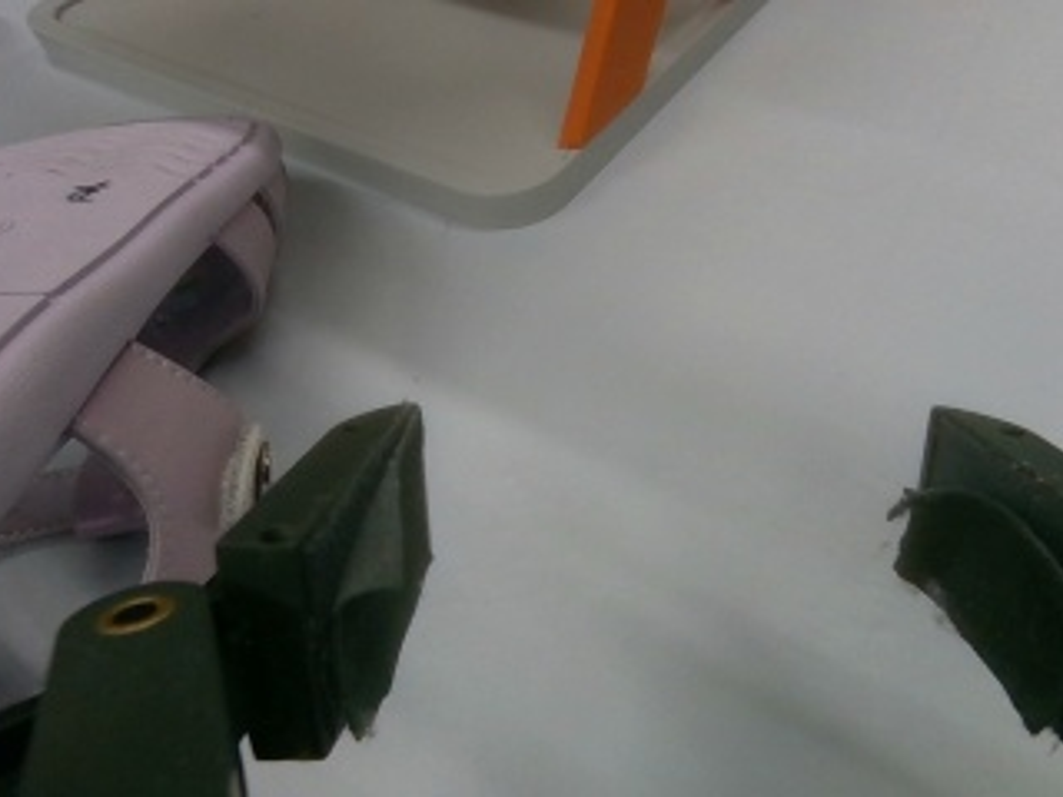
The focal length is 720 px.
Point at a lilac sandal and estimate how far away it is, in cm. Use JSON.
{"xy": [88, 240], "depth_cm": 12.5}
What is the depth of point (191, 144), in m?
0.154
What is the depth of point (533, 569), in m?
0.146
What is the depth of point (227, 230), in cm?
15.3
